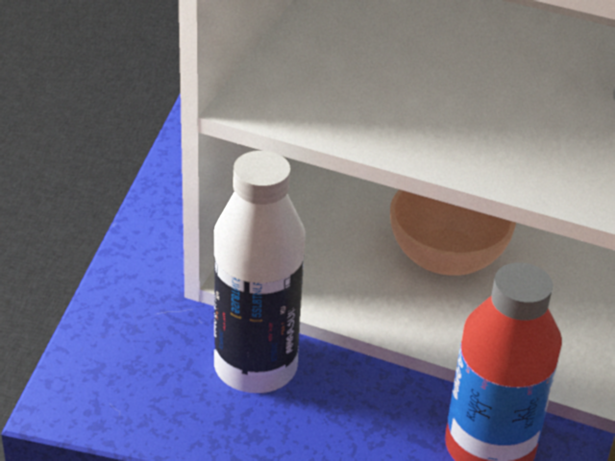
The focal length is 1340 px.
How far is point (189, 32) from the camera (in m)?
0.72
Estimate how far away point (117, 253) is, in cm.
88.5
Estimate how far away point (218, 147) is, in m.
0.81
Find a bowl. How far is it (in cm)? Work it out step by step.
Pixel: (447, 234)
Edges: (391, 223), (500, 254)
Size in the image = sqrt((500 - 391)^2 + (254 - 223)^2) = 113 px
Real size ≈ 7.1 cm
Depth = focal length * real size / size in the image = 1340 * 7.1 / 113 = 84.2 cm
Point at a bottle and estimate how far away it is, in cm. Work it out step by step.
Pixel: (504, 370)
Edges: (458, 356), (555, 372)
Size in the image = sqrt((555 - 458)^2 + (372 - 356)^2) = 98 px
Real size ≈ 5.2 cm
Depth = focal length * real size / size in the image = 1340 * 5.2 / 98 = 71.1 cm
